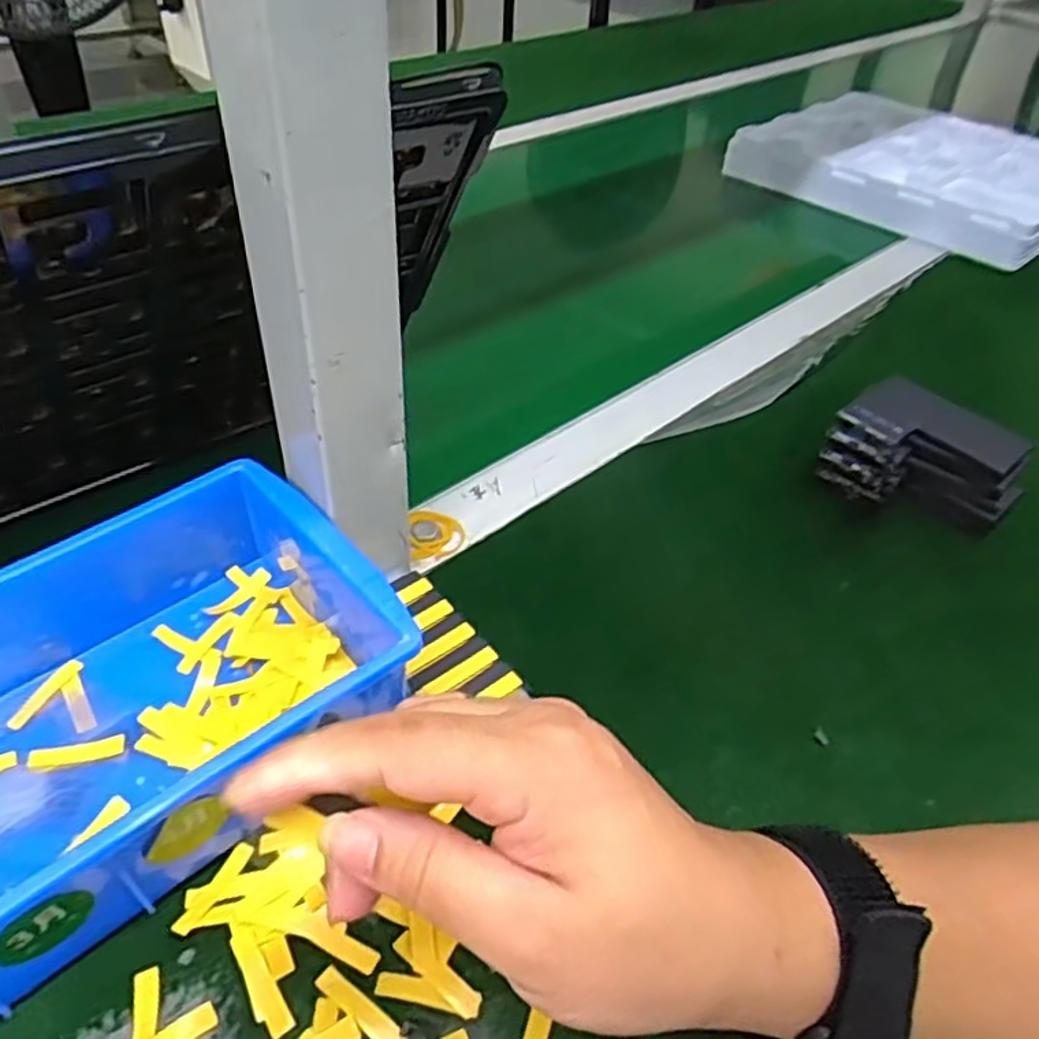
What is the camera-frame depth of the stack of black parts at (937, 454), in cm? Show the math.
Edge pixels: (835, 414), (1017, 500)
Physical size across the line of sight ≈ 11.1 cm
Size in pixels = √((1017 - 835)² + (500 - 414)²) = 201 px
Focal length ≈ 790 px
Depth = focal length × physical size / size in pixels = 790 × 11.1 / 201 = 43.6 cm
